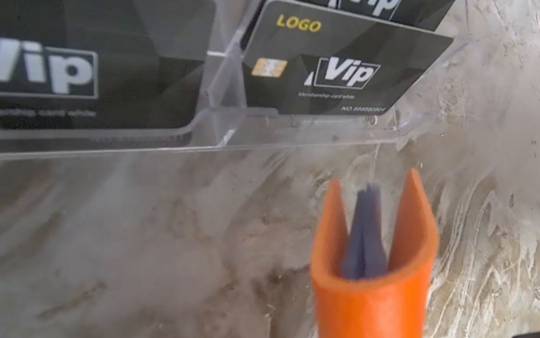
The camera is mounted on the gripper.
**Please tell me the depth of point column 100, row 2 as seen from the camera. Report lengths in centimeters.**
11.0 cm

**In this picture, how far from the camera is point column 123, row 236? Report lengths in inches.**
5.7 in

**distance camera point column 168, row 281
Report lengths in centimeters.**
14.7 cm

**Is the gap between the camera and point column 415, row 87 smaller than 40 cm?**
Yes

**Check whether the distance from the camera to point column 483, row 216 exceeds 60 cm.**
No

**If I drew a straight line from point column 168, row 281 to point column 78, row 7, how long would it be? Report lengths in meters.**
0.082 m

